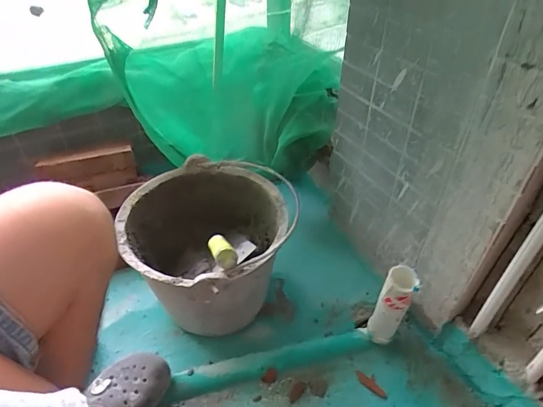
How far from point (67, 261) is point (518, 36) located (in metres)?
0.55

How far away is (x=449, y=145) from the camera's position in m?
0.59

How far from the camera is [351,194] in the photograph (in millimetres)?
862

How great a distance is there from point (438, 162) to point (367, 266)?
1.065 ft

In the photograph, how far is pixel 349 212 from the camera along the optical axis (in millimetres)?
883

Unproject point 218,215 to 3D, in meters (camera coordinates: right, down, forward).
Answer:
(-0.116, 0.027, 0.829)

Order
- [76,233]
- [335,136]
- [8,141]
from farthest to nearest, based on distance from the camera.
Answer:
1. [8,141]
2. [335,136]
3. [76,233]

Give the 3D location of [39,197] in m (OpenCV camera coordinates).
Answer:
(-0.224, -0.006, 0.363)

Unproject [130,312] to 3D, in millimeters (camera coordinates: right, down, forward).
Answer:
(-309, 238, 825)

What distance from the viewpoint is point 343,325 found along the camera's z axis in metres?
0.81

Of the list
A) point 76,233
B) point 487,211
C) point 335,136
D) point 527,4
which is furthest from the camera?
point 335,136

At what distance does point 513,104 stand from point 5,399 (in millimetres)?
575

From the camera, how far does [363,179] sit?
31.34 inches

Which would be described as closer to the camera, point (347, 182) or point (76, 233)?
point (76, 233)

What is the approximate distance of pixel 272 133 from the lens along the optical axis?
94.8 centimetres

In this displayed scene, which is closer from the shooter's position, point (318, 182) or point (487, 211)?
point (487, 211)

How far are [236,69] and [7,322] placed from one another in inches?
29.61

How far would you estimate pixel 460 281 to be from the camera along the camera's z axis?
64.5cm

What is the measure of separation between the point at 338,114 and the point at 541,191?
0.41 metres

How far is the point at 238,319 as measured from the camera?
0.75 meters

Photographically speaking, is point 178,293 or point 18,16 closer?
point 178,293

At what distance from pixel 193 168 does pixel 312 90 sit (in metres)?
0.33

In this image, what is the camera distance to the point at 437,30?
0.60 meters
